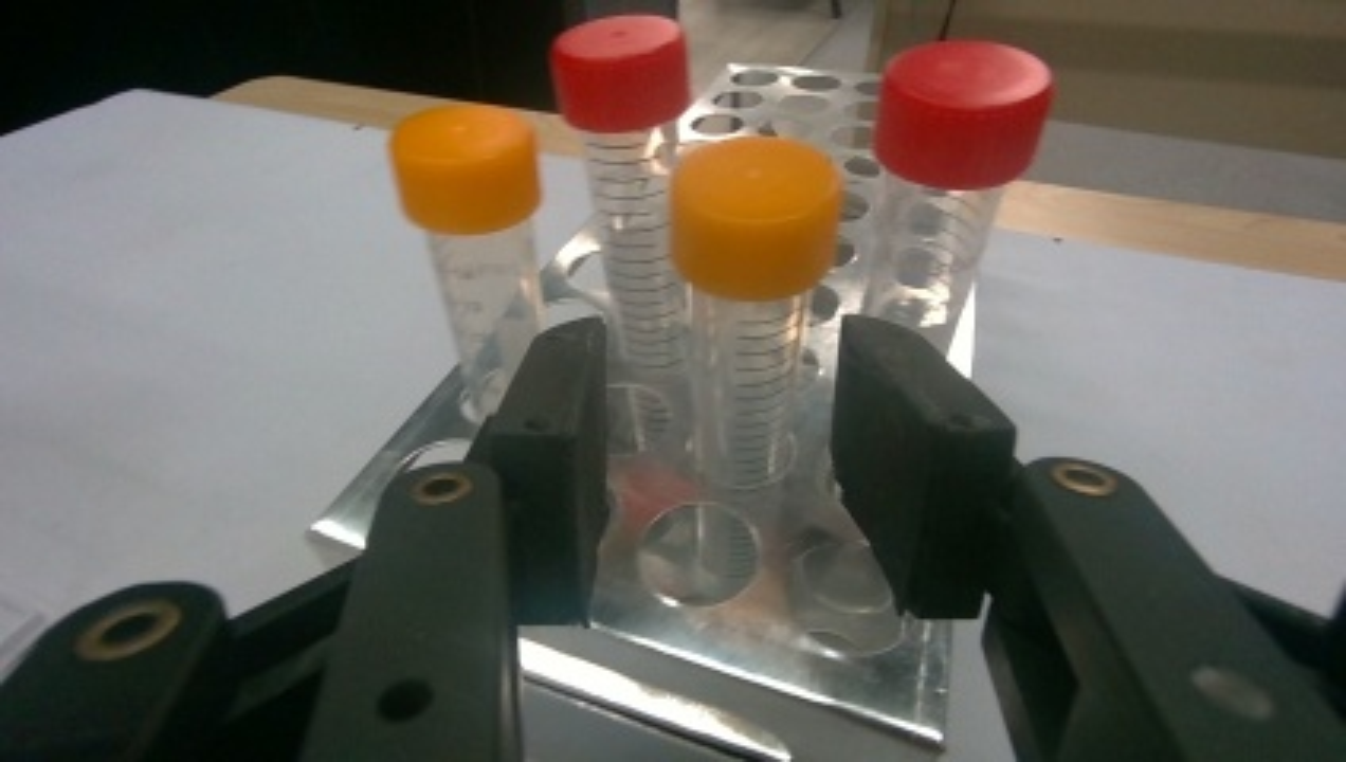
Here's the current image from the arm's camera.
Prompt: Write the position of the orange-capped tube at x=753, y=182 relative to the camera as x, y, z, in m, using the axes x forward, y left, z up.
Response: (0.081, -0.010, 0.023)

